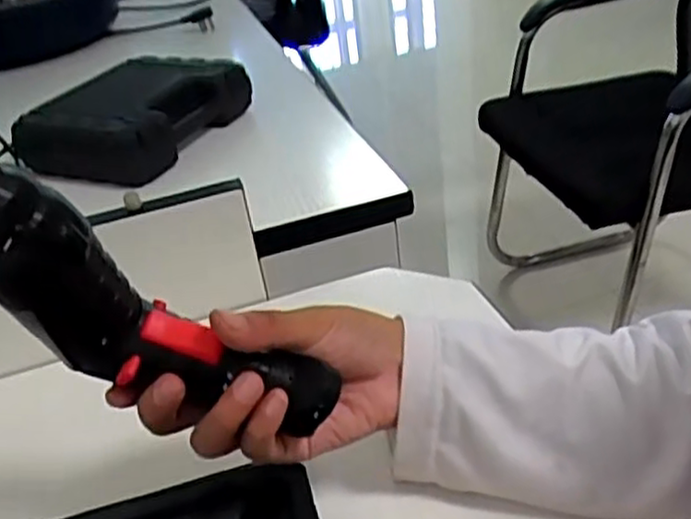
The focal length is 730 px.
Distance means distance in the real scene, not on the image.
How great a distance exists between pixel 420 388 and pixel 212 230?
212 millimetres

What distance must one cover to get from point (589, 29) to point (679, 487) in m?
1.273

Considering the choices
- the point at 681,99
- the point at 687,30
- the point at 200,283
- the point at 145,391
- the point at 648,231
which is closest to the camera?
the point at 145,391

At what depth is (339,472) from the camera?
0.392 m

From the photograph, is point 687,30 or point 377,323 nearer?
point 377,323

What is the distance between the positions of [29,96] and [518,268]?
1.112 metres

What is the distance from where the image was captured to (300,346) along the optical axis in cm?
31.9

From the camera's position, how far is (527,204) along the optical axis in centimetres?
164.8

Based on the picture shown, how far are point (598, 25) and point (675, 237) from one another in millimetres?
501

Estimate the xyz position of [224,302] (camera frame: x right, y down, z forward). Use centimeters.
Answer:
(-8.8, 3.1, 53.4)

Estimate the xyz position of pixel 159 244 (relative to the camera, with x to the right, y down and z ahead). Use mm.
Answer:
(-124, -10, 493)

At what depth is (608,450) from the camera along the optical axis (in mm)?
352

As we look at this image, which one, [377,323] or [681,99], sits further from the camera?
[681,99]

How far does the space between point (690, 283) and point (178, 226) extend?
1496 mm

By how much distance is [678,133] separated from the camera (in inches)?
41.17

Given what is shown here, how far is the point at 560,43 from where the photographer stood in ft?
4.670

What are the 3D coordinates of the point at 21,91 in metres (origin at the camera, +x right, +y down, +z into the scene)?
(-0.483, -0.250, 1.109)

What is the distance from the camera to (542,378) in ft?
1.182

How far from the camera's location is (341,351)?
0.331 metres

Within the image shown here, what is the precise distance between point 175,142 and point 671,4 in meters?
1.215

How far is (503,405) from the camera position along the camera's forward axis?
35.5cm

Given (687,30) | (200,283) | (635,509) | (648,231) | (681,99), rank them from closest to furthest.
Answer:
(635,509) < (200,283) < (681,99) < (648,231) < (687,30)
